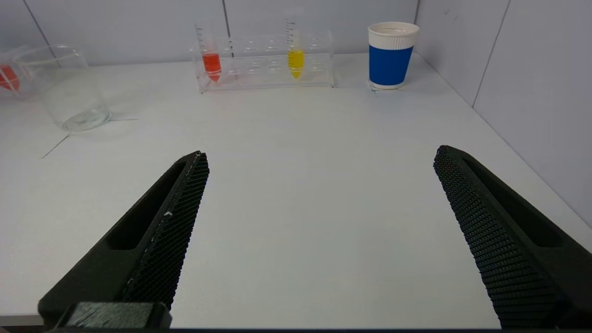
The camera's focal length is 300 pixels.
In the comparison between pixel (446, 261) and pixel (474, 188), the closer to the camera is pixel (474, 188).
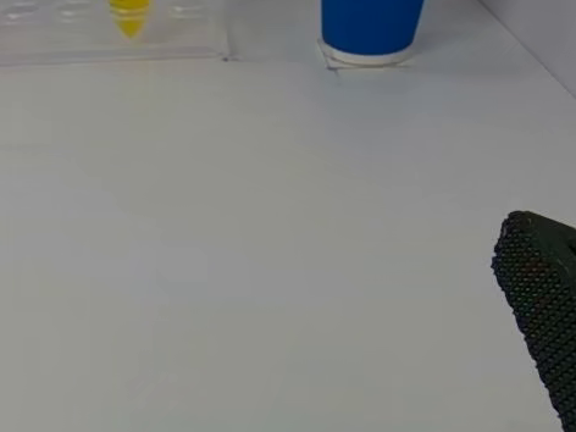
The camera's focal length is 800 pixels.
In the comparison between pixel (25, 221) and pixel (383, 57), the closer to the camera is pixel (25, 221).
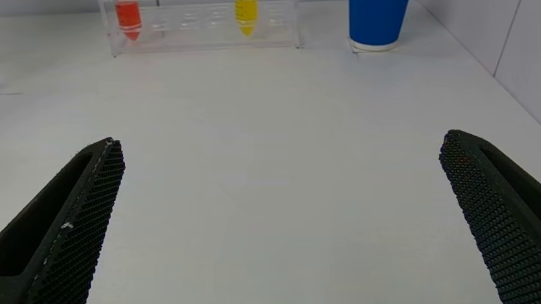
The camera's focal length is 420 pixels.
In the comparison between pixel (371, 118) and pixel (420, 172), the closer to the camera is pixel (420, 172).
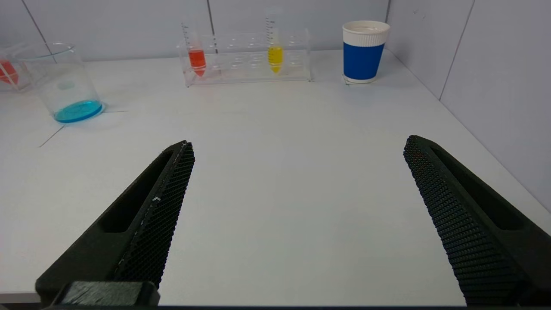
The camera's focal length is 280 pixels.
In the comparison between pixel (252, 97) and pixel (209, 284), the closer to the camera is pixel (209, 284).
